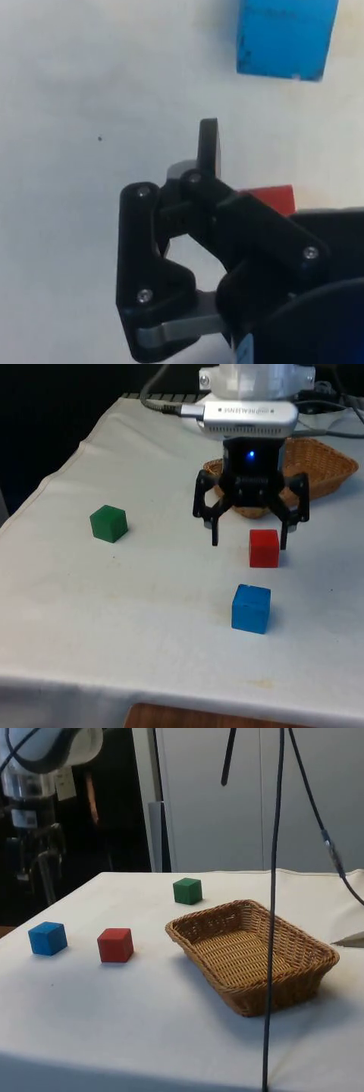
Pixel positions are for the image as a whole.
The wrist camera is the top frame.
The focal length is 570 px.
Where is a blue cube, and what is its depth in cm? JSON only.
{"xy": [286, 24], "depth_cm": 30.7}
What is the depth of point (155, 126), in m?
0.40
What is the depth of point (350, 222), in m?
0.15
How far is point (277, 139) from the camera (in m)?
0.41
